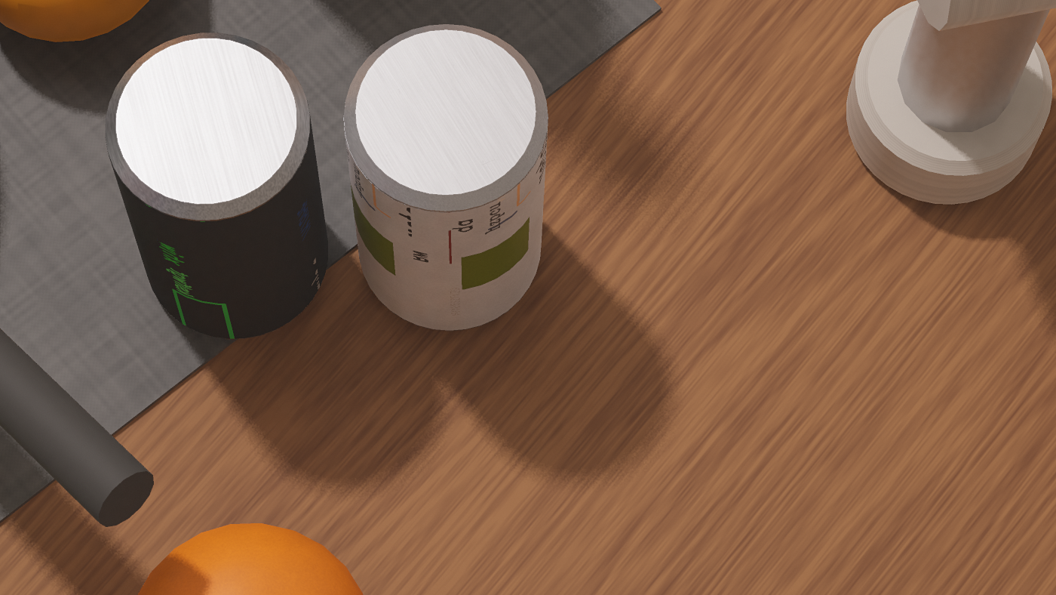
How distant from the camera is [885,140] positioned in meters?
0.993

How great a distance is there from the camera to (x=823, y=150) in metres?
1.026

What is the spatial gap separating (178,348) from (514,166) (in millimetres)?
171

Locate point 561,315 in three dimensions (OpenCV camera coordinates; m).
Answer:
(0.012, 0.006, 1.002)

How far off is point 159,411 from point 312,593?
12.4cm

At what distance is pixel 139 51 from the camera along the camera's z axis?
40.68 inches

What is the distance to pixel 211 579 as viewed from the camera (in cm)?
89.1

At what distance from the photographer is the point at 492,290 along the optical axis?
96.5cm

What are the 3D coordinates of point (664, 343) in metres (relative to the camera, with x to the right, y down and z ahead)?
(0.049, 0.017, 0.999)

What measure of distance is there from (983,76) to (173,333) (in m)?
0.299

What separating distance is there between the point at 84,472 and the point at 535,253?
0.656ft

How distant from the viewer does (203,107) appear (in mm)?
893

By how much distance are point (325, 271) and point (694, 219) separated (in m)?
0.136

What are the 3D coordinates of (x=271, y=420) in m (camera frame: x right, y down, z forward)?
(-0.091, 0.044, 0.987)

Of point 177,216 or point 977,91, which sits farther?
point 977,91

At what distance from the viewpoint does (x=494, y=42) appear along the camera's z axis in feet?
2.961

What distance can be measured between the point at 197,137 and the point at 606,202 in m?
0.187

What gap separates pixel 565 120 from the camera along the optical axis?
3.375 feet

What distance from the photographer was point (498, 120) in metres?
0.893

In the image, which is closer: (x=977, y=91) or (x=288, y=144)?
(x=288, y=144)
